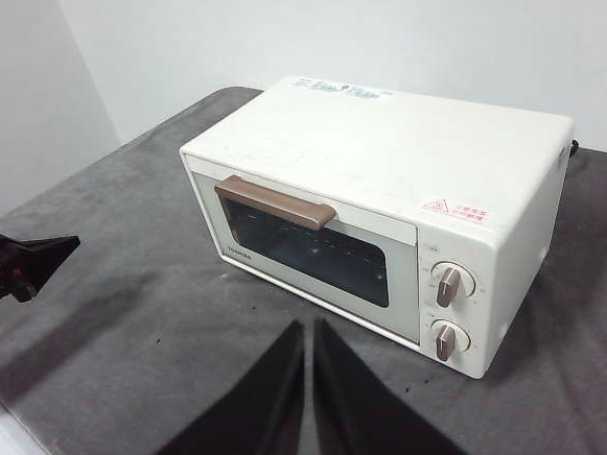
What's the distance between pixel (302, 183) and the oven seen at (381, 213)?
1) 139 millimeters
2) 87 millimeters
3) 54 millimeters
2)
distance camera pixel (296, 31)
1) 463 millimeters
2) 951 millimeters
2)
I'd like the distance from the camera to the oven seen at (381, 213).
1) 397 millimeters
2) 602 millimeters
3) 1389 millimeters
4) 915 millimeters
1)
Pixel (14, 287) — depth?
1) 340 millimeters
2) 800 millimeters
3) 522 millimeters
3)
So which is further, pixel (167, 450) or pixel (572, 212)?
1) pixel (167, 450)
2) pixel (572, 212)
2)
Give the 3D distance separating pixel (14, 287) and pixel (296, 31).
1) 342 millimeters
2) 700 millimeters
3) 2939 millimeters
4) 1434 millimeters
2)
